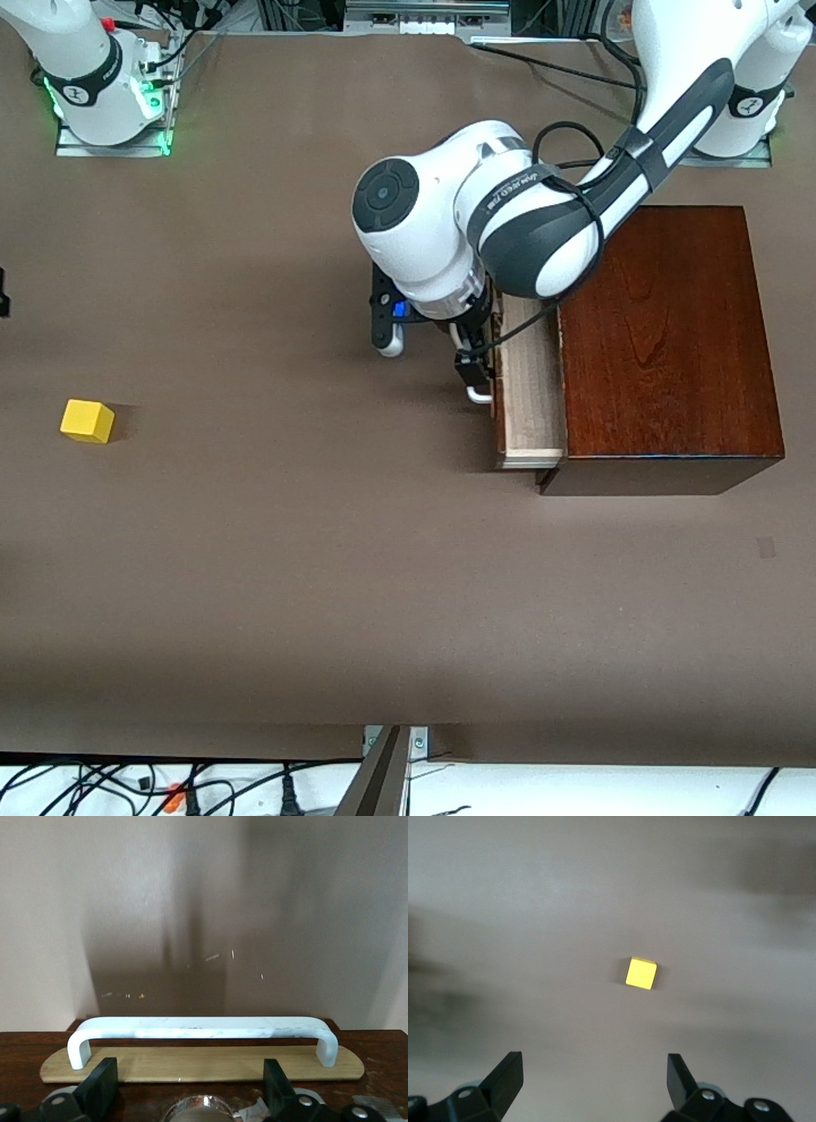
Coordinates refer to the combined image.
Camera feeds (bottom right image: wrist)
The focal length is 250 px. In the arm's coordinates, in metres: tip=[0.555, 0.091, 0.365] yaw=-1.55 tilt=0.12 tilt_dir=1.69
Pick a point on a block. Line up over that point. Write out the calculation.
Block: at (641, 974)
Where the gripper would land: (625, 980)
Offset right in the picture ≈ 0.031 m
Offset up in the picture ≈ 0.012 m
Picture right, in the arm's axes = (cos(yaw), sin(yaw)) = (cos(-1.55), sin(-1.55)) = (0.021, -1.000)
Picture up, in the arm's axes = (-sin(yaw), cos(yaw)) = (1.000, 0.021)
Move = offset right × picture right + offset up × picture up = 0.031 × (0.021, -1.000) + 0.012 × (1.000, 0.021) = (0.013, -0.031) m
New position = tip + move = (0.555, 0.091) + (0.013, -0.031) = (0.568, 0.060) m
Distance to move = √(0.013² + (-0.031)²) = 0.034 m
Lined up to begin with (within 0.02 m)? 0.034 ≥ 0.02, so no
